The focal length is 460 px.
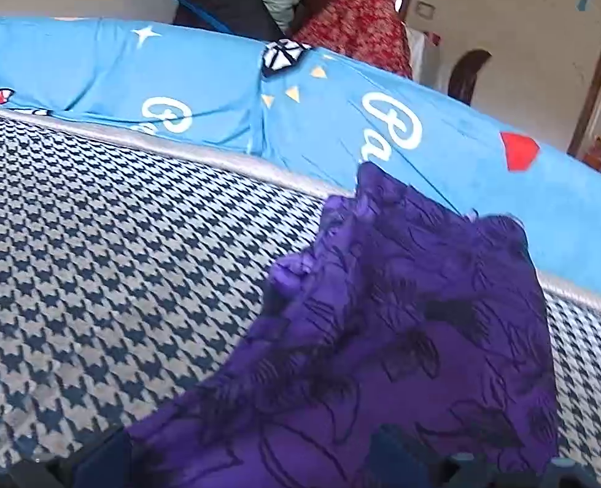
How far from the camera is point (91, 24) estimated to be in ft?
1.987

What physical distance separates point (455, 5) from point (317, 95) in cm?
383.2

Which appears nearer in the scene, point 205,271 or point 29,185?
point 205,271

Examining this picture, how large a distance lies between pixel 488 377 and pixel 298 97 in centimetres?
42.7

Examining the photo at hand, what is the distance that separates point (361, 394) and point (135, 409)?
126 millimetres

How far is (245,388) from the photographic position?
0.231m

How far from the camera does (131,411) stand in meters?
0.221

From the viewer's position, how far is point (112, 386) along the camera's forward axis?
23.3cm

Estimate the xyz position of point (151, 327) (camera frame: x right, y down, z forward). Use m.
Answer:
(-0.100, 0.055, 0.292)

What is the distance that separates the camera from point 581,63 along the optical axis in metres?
3.230

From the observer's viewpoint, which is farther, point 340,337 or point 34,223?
point 34,223

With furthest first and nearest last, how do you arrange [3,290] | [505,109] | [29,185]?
[505,109] → [29,185] → [3,290]

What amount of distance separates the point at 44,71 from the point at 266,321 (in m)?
0.593

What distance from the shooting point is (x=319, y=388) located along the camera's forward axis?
0.248 m

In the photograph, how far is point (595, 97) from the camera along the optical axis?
326.2 cm

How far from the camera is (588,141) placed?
348.5cm

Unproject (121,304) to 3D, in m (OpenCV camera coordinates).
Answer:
(-0.127, 0.040, 0.307)

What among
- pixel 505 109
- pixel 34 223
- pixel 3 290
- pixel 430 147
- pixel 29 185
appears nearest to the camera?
pixel 3 290

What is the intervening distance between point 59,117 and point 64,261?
37.4 centimetres

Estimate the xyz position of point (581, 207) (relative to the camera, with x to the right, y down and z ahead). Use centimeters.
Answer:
(38.9, -6.8, 54.8)

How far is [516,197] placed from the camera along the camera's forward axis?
1.836 ft

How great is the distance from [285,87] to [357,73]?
96 millimetres

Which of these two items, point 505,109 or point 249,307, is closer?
point 249,307
